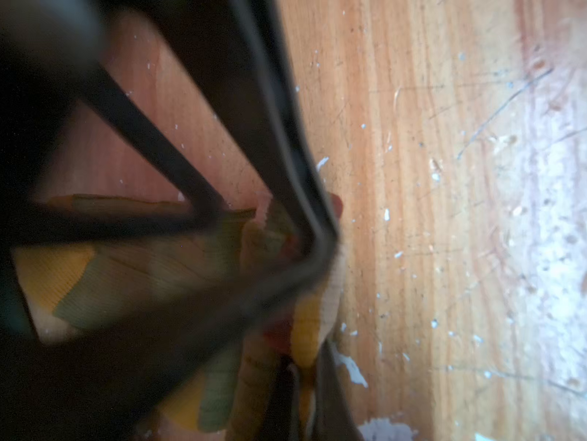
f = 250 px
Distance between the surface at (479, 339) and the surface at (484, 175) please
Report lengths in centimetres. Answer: 5.4 cm
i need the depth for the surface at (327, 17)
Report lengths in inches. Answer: 4.2 in
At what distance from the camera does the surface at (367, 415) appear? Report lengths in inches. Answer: 4.1 in
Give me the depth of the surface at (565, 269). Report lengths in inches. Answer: 3.0 in
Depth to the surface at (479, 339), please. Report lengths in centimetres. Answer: 8.6 cm
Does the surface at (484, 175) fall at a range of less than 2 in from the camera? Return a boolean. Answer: false
